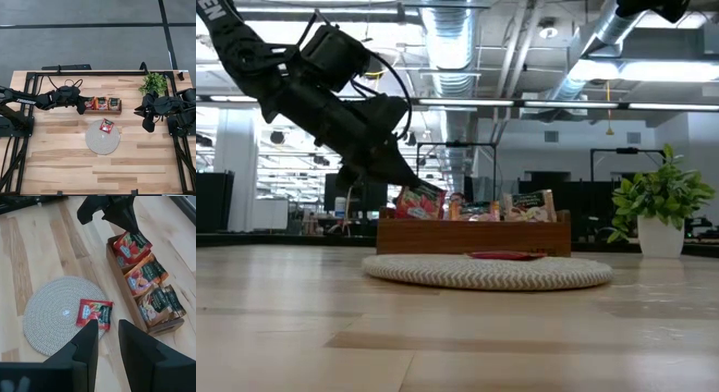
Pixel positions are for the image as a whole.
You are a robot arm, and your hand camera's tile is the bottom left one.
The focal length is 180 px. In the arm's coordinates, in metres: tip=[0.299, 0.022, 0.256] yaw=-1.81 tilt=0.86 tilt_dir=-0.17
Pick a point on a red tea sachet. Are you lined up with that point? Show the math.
Red tea sachet: at (133, 246)
Where the gripper would land if it went straight down: (107, 370)
Error right in the picture ≈ 0.069 m
Error up in the picture ≈ 0.259 m
Picture right, in the arm's axes = (cos(yaw), sin(yaw)) = (cos(-1.81), sin(-1.81)) = (-0.237, -0.972)
Picture up, in the arm's axes = (-sin(yaw), cos(yaw)) = (0.972, -0.237)
Move = error right × picture right + error up × picture up = 0.069 × (-0.237, -0.972) + 0.259 × (0.972, -0.237) = (0.235, -0.128) m
Goal = tip + move = (0.299, 0.022) + (0.235, -0.128) = (0.534, -0.106) m
Distance to move = √(0.235² + (-0.128)²) = 0.268 m
Lined up (within 0.02 m)? 0.268 ≥ 0.02, so no
